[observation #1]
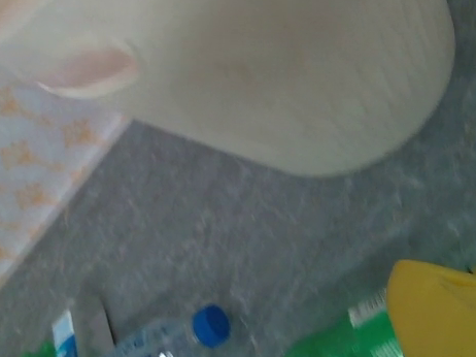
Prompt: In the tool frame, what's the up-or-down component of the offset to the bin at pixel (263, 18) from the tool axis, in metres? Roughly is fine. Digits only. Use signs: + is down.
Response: -0.04

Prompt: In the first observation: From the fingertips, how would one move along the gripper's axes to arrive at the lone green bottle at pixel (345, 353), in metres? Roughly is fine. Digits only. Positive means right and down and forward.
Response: (+0.10, +0.16, +0.10)

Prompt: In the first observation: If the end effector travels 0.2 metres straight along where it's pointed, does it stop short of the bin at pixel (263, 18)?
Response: Nope.

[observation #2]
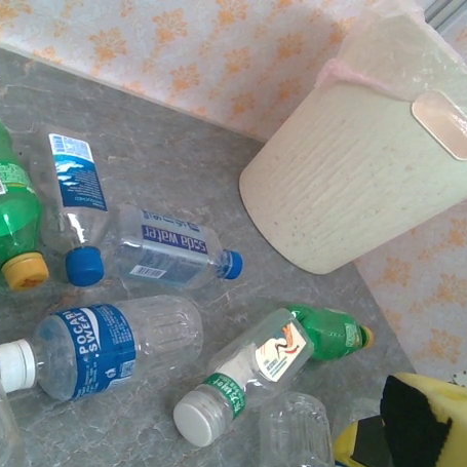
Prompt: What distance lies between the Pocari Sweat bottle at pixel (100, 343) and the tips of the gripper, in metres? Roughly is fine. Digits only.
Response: 0.18

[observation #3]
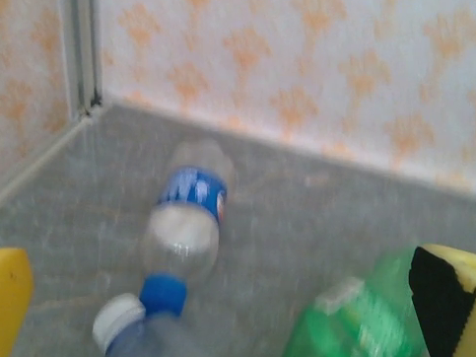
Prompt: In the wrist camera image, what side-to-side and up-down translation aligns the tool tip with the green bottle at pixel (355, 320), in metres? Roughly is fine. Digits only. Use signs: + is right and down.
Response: (+0.08, +0.13)

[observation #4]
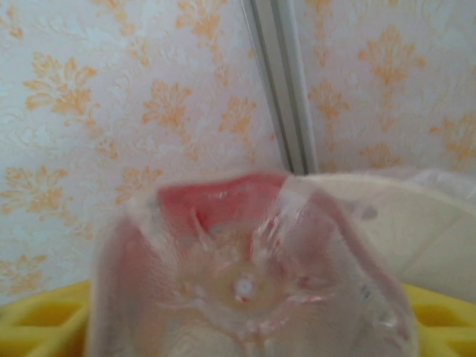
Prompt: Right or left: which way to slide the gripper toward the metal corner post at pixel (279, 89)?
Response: right

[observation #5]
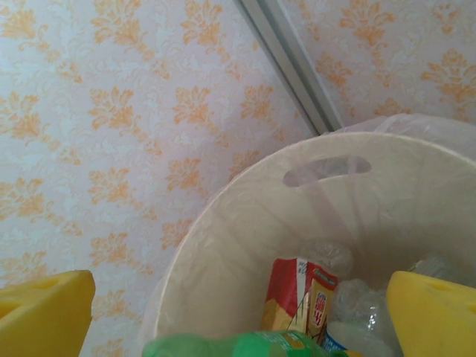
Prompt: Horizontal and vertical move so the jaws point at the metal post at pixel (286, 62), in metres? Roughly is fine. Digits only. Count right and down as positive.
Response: (+0.06, -0.04)

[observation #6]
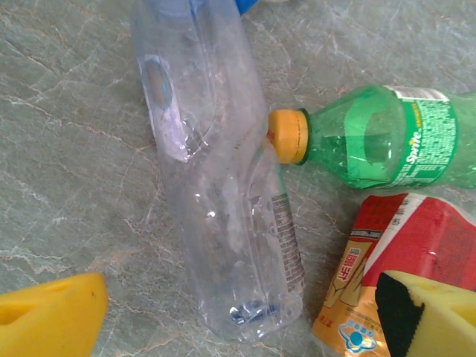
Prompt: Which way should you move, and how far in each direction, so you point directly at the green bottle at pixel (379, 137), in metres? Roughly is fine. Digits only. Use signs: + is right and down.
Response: (+0.07, -0.03)

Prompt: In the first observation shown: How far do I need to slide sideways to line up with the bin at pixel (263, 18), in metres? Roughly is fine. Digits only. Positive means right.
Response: +0.03

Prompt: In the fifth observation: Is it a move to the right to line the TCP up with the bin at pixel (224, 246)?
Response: Nope.

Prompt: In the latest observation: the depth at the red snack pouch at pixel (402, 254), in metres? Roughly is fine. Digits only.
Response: 0.14

